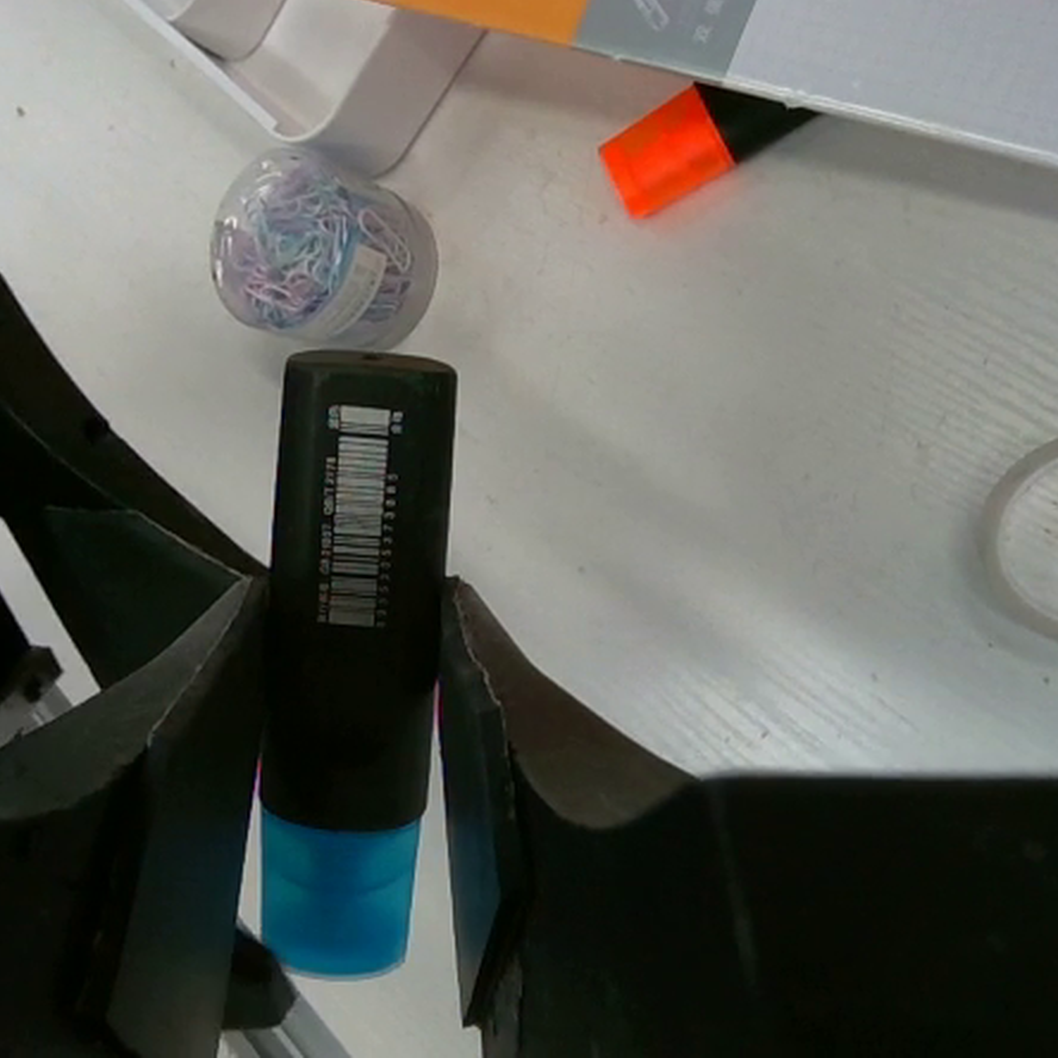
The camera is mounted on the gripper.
Is the blue cap's width under 10 millimeters? Answer yes or no. No.
Could you check which is nearer to the camera, the blue cap or the blue highlighter? blue highlighter
